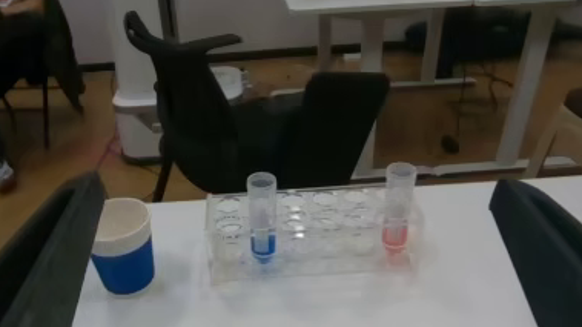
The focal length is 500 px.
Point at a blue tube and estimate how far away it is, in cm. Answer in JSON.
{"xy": [261, 218], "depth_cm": 51.6}
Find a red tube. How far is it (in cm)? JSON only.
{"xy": [400, 211], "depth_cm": 52.2}
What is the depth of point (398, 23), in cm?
333.2
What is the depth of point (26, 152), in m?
2.42
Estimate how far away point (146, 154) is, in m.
2.25
